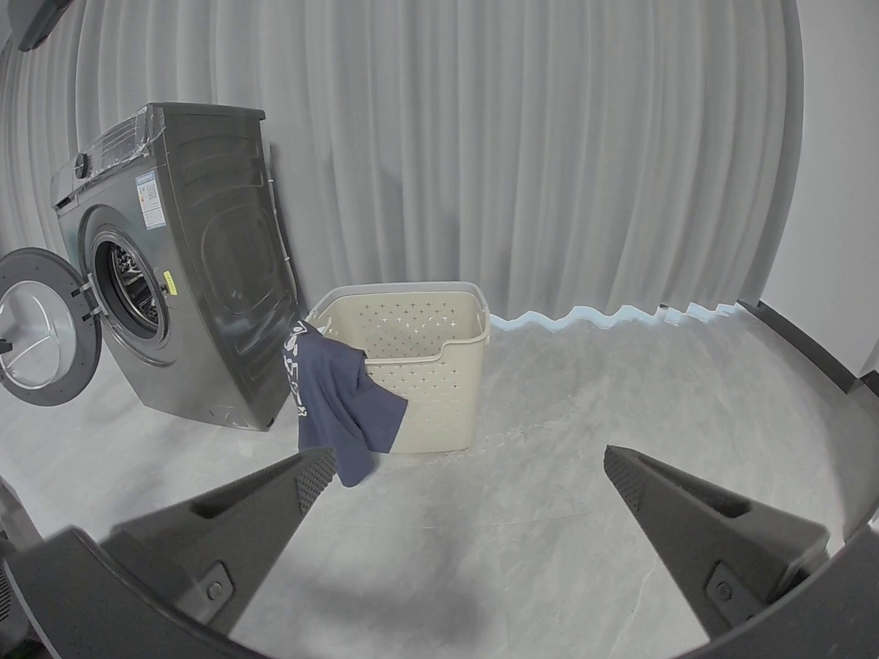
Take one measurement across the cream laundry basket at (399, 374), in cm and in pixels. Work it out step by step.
Real size ≈ 41.5 cm
Endpoints: (397, 284), (402, 452)
Size in the image = √((402 − 397)² + (452 − 284)²) = 168 px
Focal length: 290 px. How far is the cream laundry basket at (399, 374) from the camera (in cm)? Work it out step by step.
Distance from the camera = focal length × real size ÷ size in the image = 290 × 41.5 ÷ 168 = 71.6 cm
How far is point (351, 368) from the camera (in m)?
0.49
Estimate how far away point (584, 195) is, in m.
0.92
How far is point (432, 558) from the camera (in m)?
0.45
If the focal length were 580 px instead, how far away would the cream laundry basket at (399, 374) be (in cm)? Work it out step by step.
Distance from the camera = focal length × real size ÷ size in the image = 580 × 41.5 ÷ 168 = 143.3 cm
